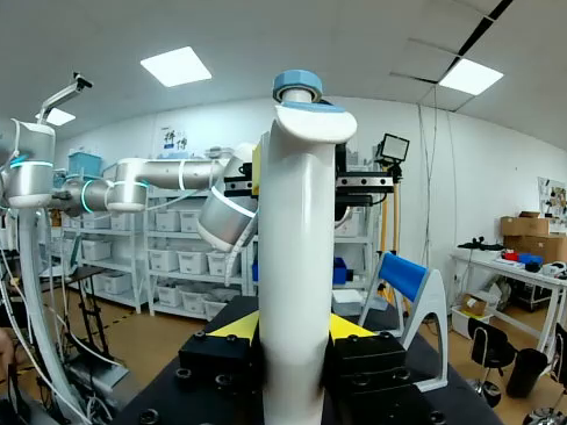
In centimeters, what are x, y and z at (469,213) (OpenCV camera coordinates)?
(240.8, -2.7, 251.0)

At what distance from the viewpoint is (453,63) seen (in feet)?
5.32

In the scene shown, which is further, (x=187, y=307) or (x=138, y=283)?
(x=138, y=283)

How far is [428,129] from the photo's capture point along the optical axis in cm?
260.0

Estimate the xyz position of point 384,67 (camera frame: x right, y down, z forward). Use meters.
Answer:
(0.989, -1.478, 2.015)

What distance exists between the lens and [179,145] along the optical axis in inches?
114.94

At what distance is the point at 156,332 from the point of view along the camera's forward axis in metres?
1.94

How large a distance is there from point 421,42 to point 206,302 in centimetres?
307.2

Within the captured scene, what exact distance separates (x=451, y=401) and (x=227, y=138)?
304.2 centimetres

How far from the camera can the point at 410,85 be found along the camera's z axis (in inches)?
87.57

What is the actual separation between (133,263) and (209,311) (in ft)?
3.51

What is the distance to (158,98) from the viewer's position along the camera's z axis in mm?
2631

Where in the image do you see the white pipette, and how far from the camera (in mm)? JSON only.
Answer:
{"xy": [295, 245], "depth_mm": 88}

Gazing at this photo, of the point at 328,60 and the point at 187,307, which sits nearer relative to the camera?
the point at 328,60

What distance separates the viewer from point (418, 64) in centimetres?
181.4

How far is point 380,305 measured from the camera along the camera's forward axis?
827mm

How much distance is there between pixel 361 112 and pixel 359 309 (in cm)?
253.6

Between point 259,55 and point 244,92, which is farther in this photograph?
point 244,92
